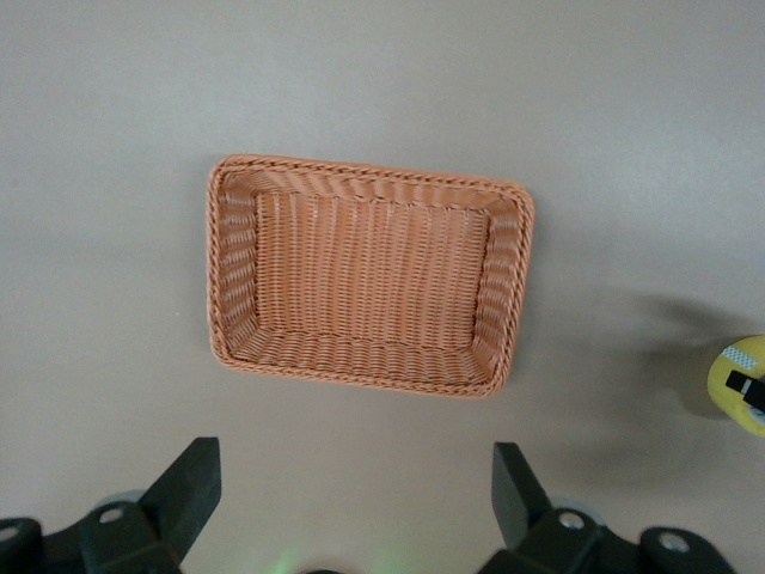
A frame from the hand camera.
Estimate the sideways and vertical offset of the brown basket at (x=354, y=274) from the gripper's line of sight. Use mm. 29 millimeters left and 48 millimeters up
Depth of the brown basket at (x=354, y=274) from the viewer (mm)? 563 millimeters
